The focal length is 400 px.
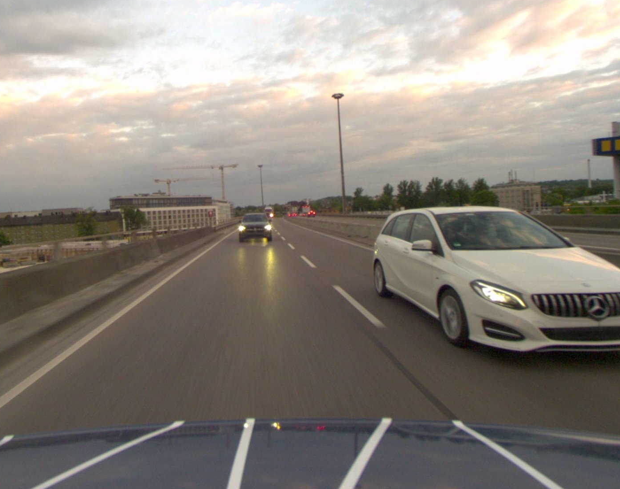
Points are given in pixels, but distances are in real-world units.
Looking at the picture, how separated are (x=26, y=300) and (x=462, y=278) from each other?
6.05 m

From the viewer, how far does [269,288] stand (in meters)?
8.90

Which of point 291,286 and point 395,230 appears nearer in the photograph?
point 395,230

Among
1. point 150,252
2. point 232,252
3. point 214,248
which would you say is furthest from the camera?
point 214,248

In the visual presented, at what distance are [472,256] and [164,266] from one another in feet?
27.6

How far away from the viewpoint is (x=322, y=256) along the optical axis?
590 inches

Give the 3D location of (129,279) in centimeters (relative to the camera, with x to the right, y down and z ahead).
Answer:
(-429, 85, 906)

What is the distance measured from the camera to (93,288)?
7.73 metres

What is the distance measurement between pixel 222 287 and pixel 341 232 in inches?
749

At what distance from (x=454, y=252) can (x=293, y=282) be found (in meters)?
4.39

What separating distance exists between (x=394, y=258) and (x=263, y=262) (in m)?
7.47

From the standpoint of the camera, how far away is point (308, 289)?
28.8ft

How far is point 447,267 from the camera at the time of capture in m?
5.77

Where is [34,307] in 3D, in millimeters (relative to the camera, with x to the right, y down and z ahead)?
(-4138, 960, 5575)

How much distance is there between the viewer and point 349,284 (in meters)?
9.38

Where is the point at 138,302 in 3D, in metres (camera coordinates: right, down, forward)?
(-3.41, 1.15, 7.64)

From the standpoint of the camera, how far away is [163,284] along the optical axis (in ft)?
31.0

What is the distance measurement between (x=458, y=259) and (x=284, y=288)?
3.97 meters

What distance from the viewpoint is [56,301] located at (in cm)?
620

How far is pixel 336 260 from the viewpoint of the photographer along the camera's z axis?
1365 centimetres

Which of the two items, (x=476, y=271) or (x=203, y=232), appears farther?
(x=203, y=232)

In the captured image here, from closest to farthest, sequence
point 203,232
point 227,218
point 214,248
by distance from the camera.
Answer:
1. point 214,248
2. point 203,232
3. point 227,218
